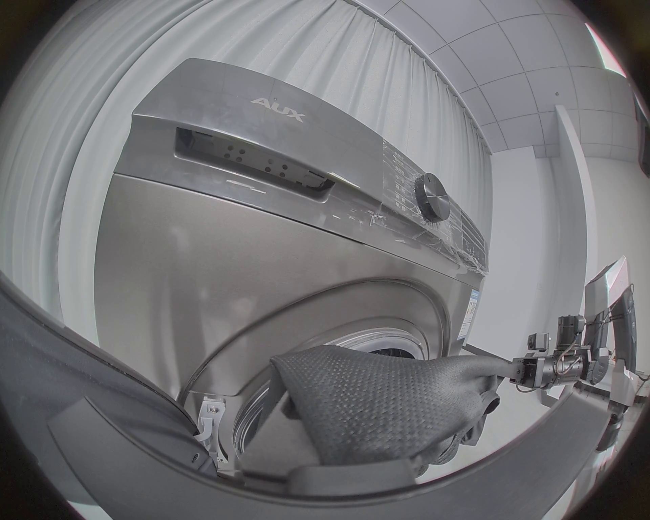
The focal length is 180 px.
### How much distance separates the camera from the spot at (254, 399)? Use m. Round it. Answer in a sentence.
In this image, the depth of the spot at (254, 399) is roughly 0.13 metres.

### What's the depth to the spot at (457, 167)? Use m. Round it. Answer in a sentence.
The camera sees the spot at (457, 167) at a depth of 1.21 metres.

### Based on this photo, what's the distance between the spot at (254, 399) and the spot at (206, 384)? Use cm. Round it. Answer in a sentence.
As the crow flies, the spot at (254, 399) to the spot at (206, 384) is 5 centimetres.

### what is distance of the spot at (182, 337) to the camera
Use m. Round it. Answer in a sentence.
The camera is separated from the spot at (182, 337) by 0.10 metres.

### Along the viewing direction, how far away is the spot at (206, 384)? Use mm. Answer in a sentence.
The distance from the camera to the spot at (206, 384) is 115 millimetres.

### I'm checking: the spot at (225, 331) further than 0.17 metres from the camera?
no

